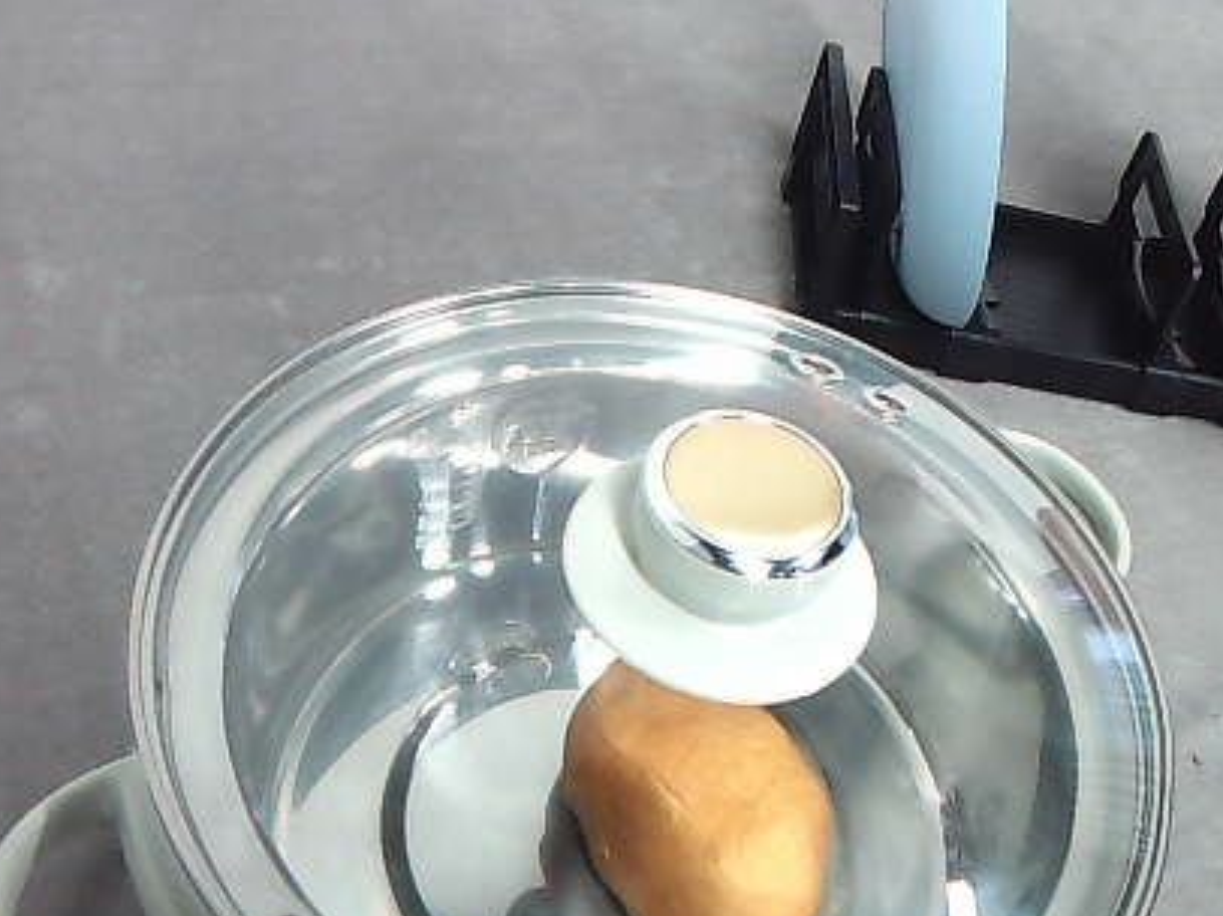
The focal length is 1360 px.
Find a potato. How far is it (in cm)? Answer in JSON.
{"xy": [700, 806], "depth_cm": 34.7}
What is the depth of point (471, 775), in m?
0.41
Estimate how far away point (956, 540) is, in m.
0.40
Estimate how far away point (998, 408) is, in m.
0.63
